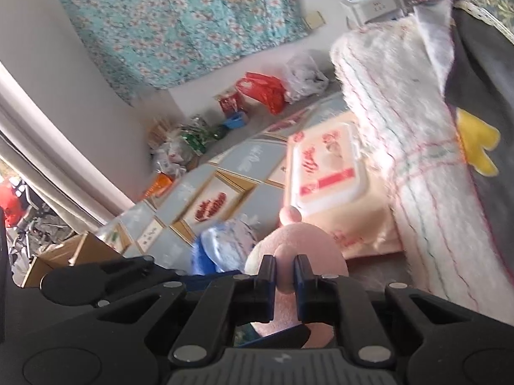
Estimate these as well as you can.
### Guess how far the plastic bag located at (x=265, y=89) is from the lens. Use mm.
1622

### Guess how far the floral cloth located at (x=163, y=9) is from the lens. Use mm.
1431

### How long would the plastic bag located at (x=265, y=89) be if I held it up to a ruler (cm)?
26.9

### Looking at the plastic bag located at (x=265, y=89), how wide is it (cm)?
16.1

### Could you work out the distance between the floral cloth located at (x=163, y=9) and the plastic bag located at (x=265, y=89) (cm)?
75.4

